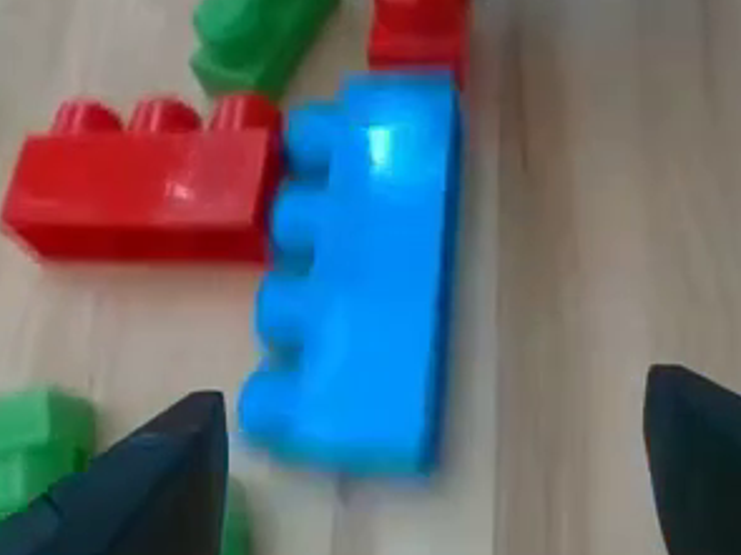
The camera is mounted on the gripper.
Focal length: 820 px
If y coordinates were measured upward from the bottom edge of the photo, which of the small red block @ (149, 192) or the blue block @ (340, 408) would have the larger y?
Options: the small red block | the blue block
the small red block
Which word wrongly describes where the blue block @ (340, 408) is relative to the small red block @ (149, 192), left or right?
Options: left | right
left
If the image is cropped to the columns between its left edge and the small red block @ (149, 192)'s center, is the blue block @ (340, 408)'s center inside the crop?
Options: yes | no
no
